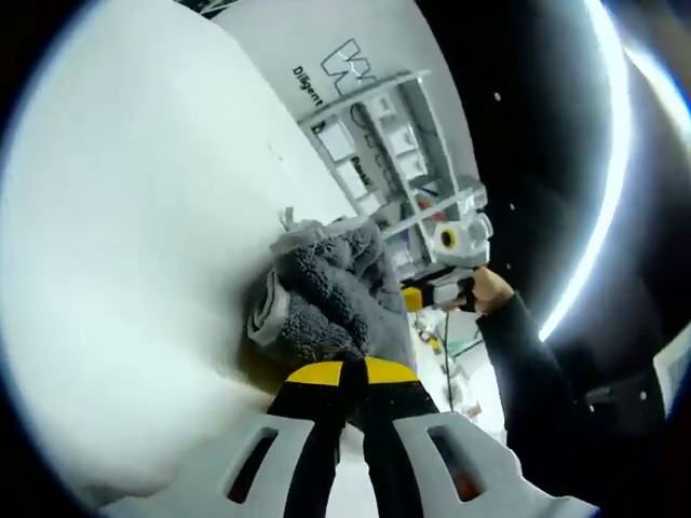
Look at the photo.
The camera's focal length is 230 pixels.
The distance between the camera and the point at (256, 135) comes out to 28cm.
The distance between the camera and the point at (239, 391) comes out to 9cm.
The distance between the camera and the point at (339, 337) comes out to 11cm.
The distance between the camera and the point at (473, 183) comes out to 261cm.
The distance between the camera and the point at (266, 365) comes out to 11cm.
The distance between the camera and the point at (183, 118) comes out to 13cm.
